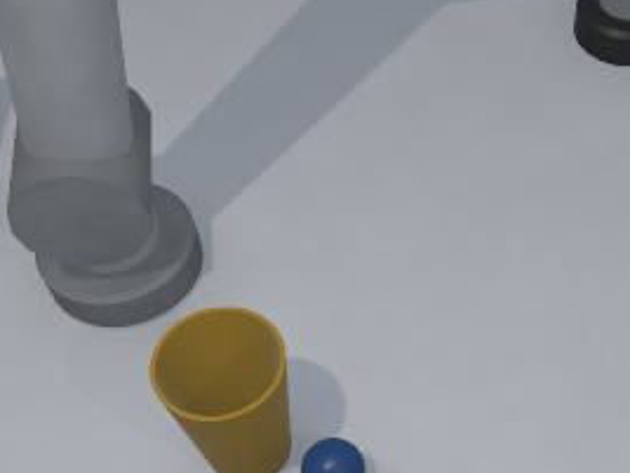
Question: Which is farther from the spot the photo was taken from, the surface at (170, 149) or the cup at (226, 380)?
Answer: surface at (170, 149)

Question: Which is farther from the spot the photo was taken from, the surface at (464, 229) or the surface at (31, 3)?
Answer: surface at (464, 229)

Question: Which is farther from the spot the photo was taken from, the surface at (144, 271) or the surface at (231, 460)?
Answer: surface at (144, 271)

